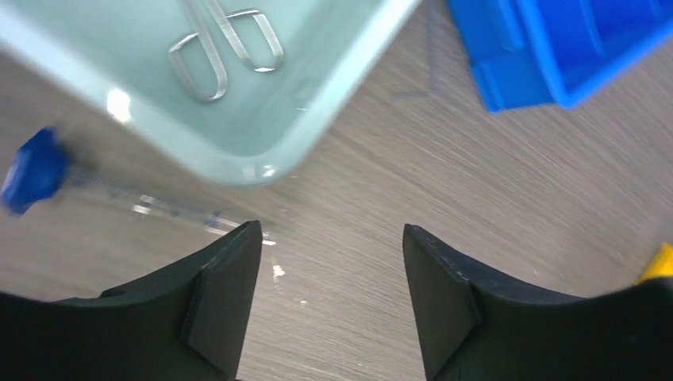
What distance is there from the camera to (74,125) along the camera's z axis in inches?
9.34

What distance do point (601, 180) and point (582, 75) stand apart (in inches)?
7.39

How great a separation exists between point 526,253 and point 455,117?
0.596ft

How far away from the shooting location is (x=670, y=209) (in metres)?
0.470

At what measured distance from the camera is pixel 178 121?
0.128 metres

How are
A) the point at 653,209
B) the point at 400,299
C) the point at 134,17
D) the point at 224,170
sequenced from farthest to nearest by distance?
the point at 653,209 → the point at 400,299 → the point at 134,17 → the point at 224,170

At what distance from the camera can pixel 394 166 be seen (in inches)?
12.72

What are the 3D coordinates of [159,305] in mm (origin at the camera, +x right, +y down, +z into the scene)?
(-34, 22, 65)

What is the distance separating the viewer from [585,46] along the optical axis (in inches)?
12.43

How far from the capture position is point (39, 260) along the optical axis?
0.782 feet

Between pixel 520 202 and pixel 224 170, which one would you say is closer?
pixel 224 170

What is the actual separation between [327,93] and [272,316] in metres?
0.221

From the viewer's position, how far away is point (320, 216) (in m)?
0.303

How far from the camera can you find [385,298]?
33.4 cm

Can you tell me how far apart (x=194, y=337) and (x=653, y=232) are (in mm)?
605

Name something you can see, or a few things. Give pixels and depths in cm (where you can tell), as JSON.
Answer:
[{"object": "blue-capped tube", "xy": [35, 167], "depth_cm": 19.7}, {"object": "blue tray", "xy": [555, 48]}, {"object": "table", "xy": [333, 325], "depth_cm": 31.9}, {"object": "pale green bin", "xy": [239, 163], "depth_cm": 13.6}]

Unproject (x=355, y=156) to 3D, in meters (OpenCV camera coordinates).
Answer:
(0.018, -0.031, 0.309)

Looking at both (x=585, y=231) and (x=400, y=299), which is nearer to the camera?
(x=400, y=299)
